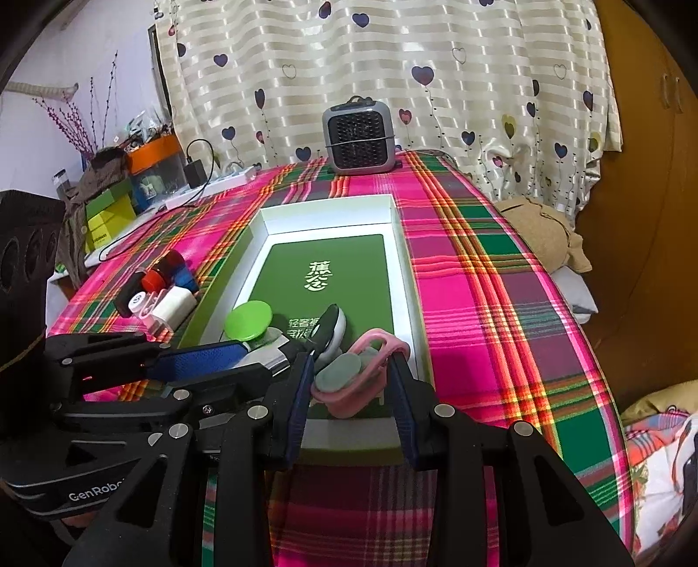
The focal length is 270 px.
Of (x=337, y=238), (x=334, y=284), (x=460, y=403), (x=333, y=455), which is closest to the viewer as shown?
(x=333, y=455)

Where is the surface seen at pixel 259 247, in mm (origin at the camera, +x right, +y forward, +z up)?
(-93, 272, 48)

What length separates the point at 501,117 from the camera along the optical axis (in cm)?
56.0

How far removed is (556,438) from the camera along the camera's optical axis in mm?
94

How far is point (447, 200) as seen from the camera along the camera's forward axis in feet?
1.04

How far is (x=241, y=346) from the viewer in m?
0.14

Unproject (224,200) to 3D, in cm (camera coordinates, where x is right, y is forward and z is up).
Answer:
(-24.8, 47.9, 18.7)

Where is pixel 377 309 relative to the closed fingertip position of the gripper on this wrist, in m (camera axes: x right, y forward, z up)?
(0.020, 0.060, 0.025)

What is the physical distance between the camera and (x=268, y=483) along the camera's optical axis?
0.11 m

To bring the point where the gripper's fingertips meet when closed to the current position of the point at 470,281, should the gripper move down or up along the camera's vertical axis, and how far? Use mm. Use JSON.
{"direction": "up", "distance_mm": 46}

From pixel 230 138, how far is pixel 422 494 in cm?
91.8

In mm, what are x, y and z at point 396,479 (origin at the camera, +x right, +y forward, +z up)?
(23, 103, -89)

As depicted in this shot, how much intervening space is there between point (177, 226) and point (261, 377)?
1.495 ft

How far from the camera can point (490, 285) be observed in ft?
0.62

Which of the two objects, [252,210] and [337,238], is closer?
[337,238]

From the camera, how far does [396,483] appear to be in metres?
0.10

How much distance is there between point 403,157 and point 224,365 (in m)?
0.54

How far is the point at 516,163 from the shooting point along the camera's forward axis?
2.091ft

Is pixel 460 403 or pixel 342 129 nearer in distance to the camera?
pixel 460 403

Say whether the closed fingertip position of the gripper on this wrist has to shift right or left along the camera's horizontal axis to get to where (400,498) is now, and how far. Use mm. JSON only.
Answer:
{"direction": "right", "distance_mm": 23}

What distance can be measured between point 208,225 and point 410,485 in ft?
1.44

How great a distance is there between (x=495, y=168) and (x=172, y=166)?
109.4 centimetres

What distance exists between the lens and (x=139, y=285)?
254mm

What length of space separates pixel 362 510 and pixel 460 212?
30.2 cm

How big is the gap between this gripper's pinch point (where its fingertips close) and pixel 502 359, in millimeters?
95

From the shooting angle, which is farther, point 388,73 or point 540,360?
point 388,73

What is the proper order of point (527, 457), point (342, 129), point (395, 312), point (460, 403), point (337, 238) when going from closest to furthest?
point (527, 457), point (460, 403), point (395, 312), point (337, 238), point (342, 129)
